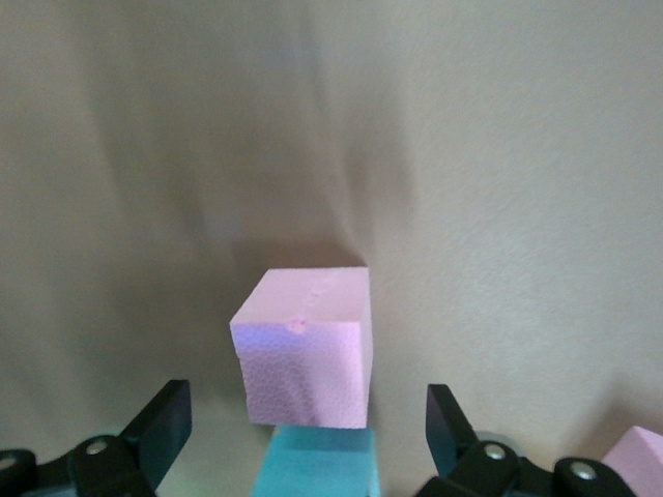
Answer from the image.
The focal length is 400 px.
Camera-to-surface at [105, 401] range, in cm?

29.1 cm

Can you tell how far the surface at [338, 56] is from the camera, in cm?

19.2 cm

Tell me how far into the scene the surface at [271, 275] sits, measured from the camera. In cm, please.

22.0 cm

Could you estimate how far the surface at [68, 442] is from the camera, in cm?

31.0 cm

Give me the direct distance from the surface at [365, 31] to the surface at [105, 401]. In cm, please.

29.8 cm

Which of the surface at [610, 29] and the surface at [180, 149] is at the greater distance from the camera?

the surface at [180, 149]

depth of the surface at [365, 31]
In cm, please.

18.6 cm

